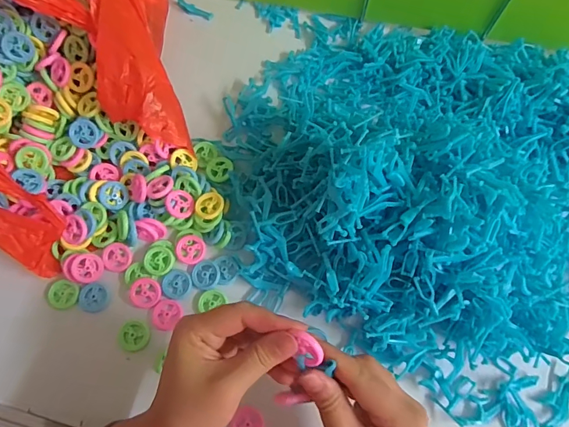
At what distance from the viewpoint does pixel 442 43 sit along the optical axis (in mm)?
485

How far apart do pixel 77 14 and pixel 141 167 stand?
0.15 meters

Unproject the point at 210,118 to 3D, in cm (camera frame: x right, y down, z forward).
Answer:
(-8.7, -10.9, 47.7)

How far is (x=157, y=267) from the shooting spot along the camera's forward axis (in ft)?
1.33

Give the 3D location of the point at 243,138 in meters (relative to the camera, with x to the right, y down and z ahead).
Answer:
(-0.046, -0.081, 0.449)

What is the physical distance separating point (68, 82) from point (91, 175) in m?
0.10

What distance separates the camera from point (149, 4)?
1.477 feet

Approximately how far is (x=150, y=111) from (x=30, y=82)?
151 millimetres

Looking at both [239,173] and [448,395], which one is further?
[239,173]

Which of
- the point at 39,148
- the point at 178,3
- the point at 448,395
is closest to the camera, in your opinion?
the point at 448,395

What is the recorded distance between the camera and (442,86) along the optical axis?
0.47 meters

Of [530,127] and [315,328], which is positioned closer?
[315,328]

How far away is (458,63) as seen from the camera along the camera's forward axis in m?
0.47

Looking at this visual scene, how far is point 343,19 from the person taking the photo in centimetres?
52.1

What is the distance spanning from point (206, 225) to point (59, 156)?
0.589ft

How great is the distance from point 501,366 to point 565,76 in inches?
12.46

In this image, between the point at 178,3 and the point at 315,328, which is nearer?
the point at 315,328

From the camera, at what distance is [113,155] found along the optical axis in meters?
0.43

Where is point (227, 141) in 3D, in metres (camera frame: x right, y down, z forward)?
(-0.066, -0.080, 0.461)

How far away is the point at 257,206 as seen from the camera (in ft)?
1.28

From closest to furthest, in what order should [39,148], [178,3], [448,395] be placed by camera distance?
1. [448,395]
2. [39,148]
3. [178,3]

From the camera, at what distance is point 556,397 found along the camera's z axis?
0.38m

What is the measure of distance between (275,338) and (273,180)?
0.18 meters
